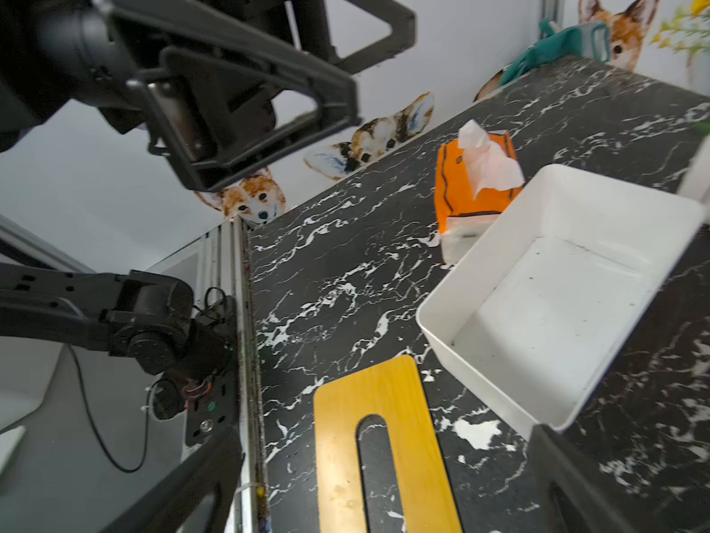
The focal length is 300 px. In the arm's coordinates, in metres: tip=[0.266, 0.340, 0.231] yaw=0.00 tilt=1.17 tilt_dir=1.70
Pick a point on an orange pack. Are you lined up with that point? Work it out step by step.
Orange pack: at (453, 189)
Going straight down, the gripper lands at: (460, 499)
Offset right in the picture ≈ 0.041 m (as if seen from straight overhead; perspective puts the point's pixel left of the landing spot)
Offset up in the picture ≈ 0.280 m
Picture right, in the arm's axes = (cos(yaw), sin(yaw)) = (cos(0.00), sin(0.00)) = (1.000, 0.000)
Picture up, in the arm's axes = (-sin(yaw), cos(yaw)) = (0.000, 1.000)
Move = offset right × picture right + offset up × picture up = 0.041 × (1.000, 0.000) + 0.280 × (0.000, 1.000) = (0.041, 0.280) m
New position = tip + move = (0.266, 0.340) + (0.041, 0.280) = (0.307, 0.620) m
Distance to move = √(0.041² + 0.280²) = 0.283 m
Lined up (within 0.02 m)? 0.283 ≥ 0.02, so no
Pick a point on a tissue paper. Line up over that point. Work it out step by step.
Tissue paper: at (494, 171)
Going straight down, the gripper lands at: (460, 499)
Offset right in the picture ≈ 0.090 m
Offset up in the picture ≈ 0.280 m
Picture right, in the arm's axes = (cos(yaw), sin(yaw)) = (cos(0.00), sin(0.00)) = (1.000, 0.000)
Picture up, in the arm's axes = (-sin(yaw), cos(yaw)) = (0.000, 1.000)
Move = offset right × picture right + offset up × picture up = 0.090 × (1.000, 0.000) + 0.280 × (0.000, 1.000) = (0.090, 0.280) m
New position = tip + move = (0.266, 0.340) + (0.090, 0.280) = (0.356, 0.620) m
Distance to move = √(0.090² + 0.280²) = 0.294 m
Lined up before moving (within 0.02 m)? 0.294 ≥ 0.02, so no
